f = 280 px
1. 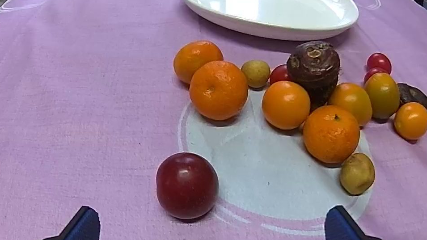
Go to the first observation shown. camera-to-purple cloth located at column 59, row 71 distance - 0.260m
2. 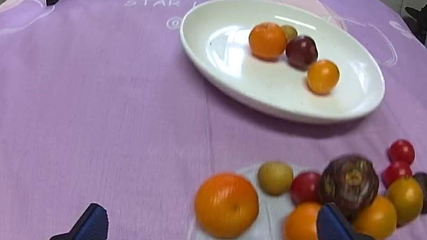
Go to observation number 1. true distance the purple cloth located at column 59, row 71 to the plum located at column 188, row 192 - 0.212m
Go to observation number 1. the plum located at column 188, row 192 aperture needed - 0.035m
